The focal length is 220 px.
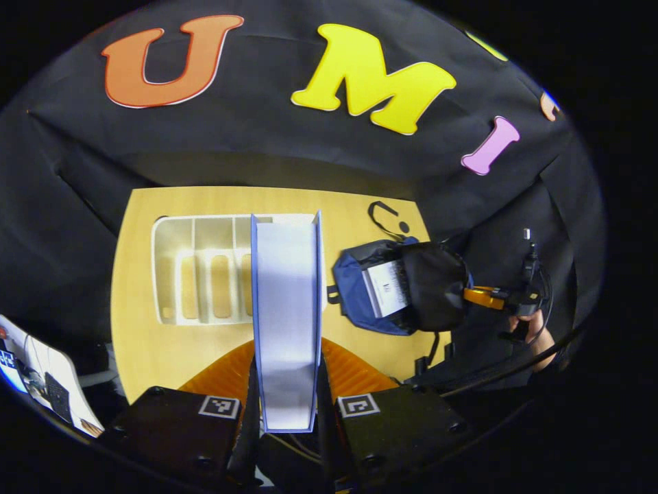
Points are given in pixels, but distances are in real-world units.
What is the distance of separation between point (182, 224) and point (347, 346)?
574 millimetres

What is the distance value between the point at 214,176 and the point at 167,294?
42.8cm

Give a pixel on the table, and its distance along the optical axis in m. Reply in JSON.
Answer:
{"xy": [147, 344], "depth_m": 0.386}

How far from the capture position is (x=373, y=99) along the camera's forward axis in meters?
0.40

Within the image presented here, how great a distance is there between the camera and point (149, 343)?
390 millimetres

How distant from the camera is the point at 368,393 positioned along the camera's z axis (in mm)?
75

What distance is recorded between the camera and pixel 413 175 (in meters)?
0.70

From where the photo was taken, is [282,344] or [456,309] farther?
[456,309]

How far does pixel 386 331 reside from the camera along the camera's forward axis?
626 mm

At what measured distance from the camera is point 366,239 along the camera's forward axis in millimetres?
780

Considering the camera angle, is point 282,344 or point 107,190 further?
point 107,190

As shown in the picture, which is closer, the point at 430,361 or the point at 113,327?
the point at 113,327

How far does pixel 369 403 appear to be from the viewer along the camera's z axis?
67mm

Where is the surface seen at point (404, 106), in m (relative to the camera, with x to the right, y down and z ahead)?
(0.208, -0.388, 0.417)

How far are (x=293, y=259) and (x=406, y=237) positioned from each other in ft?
2.66

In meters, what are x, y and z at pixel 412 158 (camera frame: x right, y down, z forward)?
(0.277, -0.312, 0.613)

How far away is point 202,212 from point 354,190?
0.55 meters

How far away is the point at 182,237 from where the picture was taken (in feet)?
1.45
